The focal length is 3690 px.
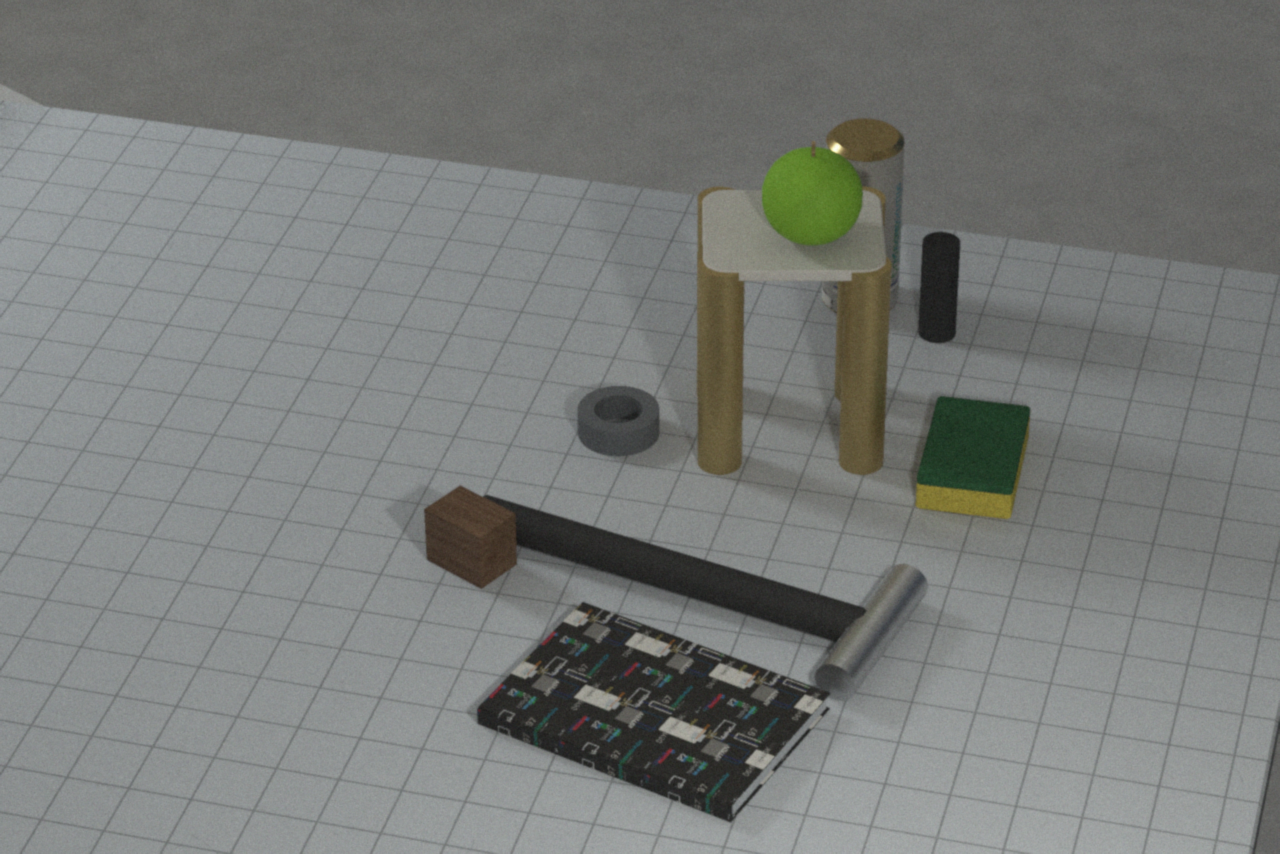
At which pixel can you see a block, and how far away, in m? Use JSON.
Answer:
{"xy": [470, 536], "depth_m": 2.285}

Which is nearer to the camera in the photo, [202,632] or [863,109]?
[202,632]

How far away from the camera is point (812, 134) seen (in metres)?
4.305

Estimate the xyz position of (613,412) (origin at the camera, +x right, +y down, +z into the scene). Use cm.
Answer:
(-1.8, -1.0, 244.9)

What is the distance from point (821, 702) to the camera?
219.0 centimetres

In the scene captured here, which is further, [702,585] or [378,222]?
[378,222]

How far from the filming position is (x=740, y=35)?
4499mm

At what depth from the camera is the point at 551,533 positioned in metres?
2.313

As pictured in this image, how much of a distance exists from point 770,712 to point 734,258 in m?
0.311

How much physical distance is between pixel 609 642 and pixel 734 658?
0.253 feet

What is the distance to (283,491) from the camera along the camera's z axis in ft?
7.834

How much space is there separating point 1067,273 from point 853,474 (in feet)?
0.948

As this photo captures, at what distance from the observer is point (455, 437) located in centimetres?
243.6

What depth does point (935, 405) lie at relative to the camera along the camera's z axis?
95.26 inches

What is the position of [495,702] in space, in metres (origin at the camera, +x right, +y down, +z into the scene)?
(-0.086, 0.164, 2.192)

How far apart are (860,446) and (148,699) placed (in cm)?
49.3

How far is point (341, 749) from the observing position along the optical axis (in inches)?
85.70

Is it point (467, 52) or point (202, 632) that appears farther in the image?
point (467, 52)
